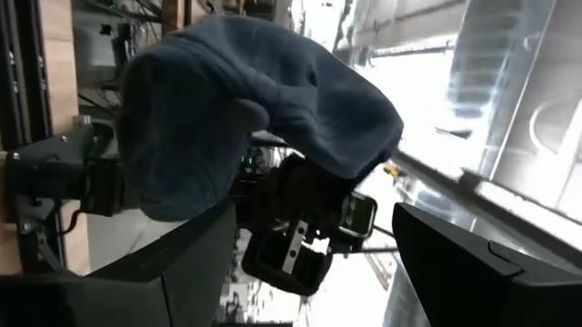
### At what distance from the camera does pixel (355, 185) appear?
0.23 meters

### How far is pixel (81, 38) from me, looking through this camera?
1.87 meters

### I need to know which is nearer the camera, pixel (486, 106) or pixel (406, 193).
pixel (486, 106)

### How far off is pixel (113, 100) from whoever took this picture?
2.37 meters

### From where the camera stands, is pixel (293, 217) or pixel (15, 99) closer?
pixel (293, 217)

